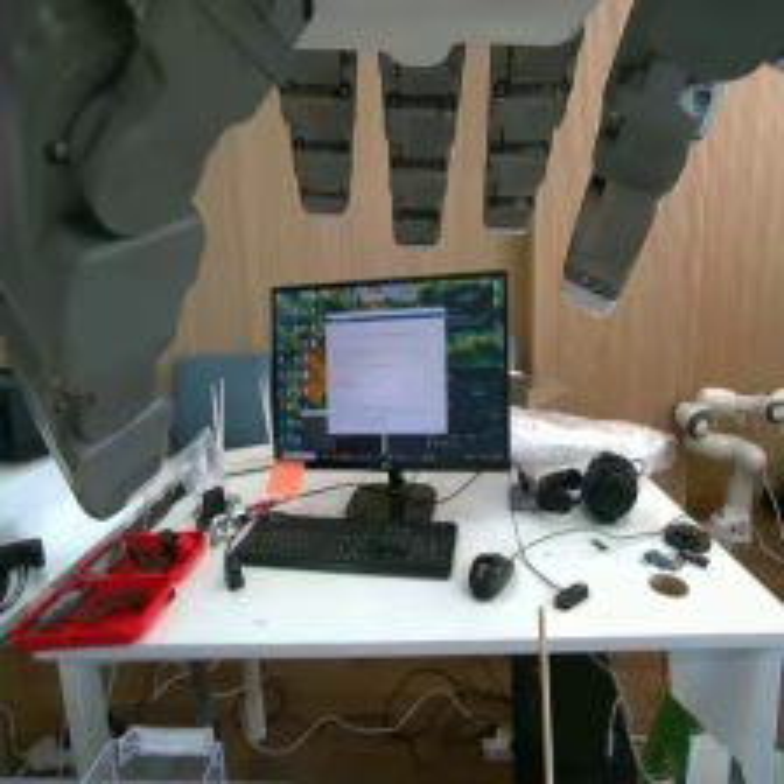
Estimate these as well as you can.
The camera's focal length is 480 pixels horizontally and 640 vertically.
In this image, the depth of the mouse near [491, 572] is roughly 809 mm.
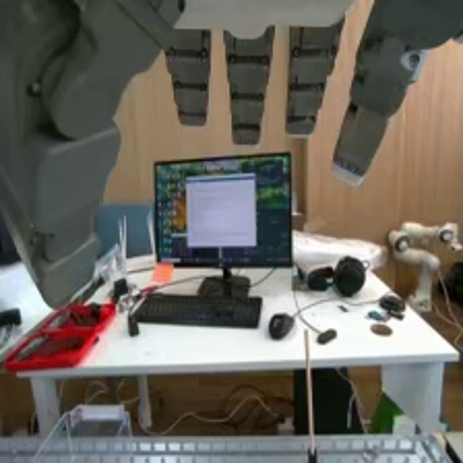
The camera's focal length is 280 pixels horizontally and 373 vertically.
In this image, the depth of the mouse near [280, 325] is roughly 833 mm.
